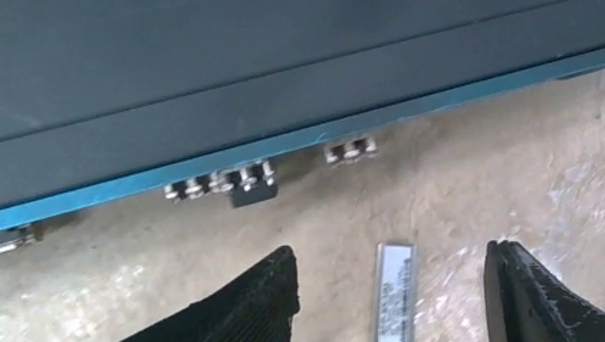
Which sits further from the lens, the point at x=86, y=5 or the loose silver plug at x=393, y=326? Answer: the loose silver plug at x=393, y=326
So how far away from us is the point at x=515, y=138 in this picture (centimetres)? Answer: 20.7 cm
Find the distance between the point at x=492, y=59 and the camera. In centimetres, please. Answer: 16.4 cm
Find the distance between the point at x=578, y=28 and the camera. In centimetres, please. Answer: 16.4 cm
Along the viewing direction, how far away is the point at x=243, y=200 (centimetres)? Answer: 17.7 cm
